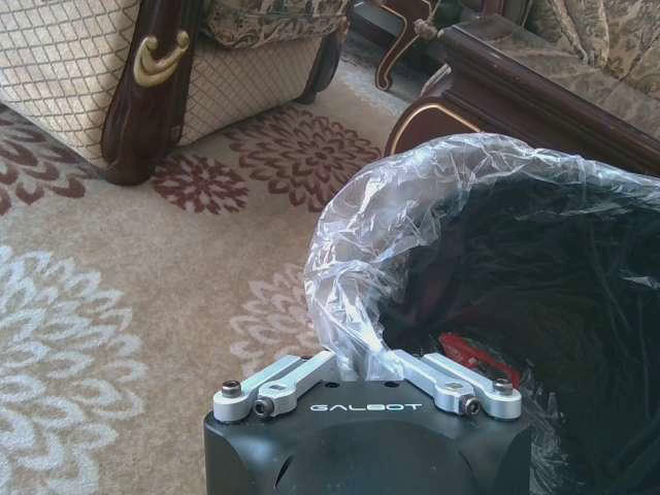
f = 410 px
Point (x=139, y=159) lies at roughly 31 inches from the camera.
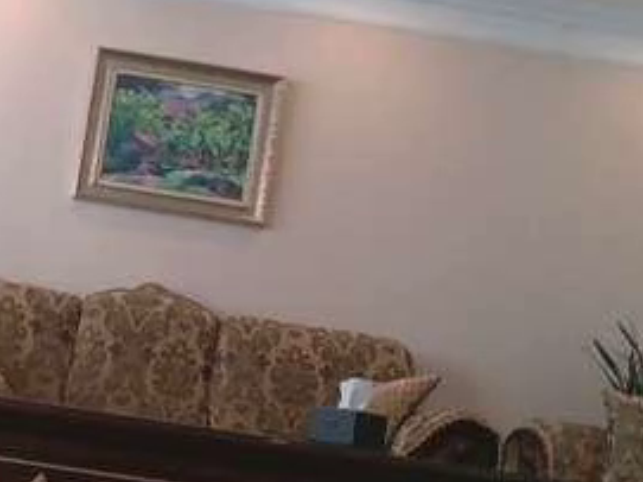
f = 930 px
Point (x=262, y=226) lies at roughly 151 inches from the camera.
